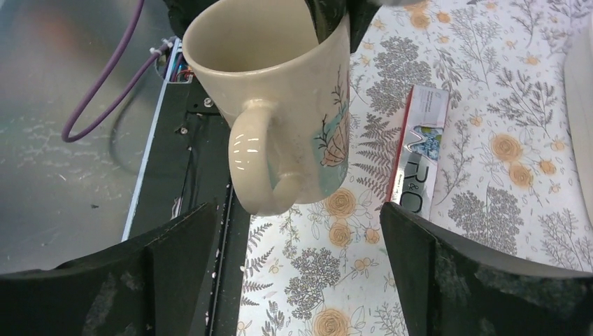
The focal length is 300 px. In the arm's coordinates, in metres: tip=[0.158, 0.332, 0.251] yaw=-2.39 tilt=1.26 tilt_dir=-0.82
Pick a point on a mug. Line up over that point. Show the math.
Mug: at (297, 112)
Spot straight below the gripper: (304, 259)
Error right in the image ≈ 0.000 m
Error up in the image ≈ 0.050 m
Image right, in the arm's axes = (cos(yaw), sin(yaw)) = (cos(-2.39), sin(-2.39)) = (-0.731, -0.683)
Image up, in the arm's axes = (-sin(yaw), cos(yaw)) = (0.683, -0.731)
Move = error right × image right + error up × image up = 0.000 × (-0.731, -0.683) + 0.050 × (0.683, -0.731) = (0.034, -0.037) m
Goal = tip + move = (0.158, 0.332) + (0.034, -0.037) = (0.192, 0.295) m
Distance to move = √(0.034² + (-0.037)²) = 0.050 m
Lined up already (within 0.02 m)? 0.050 ≥ 0.02, so no
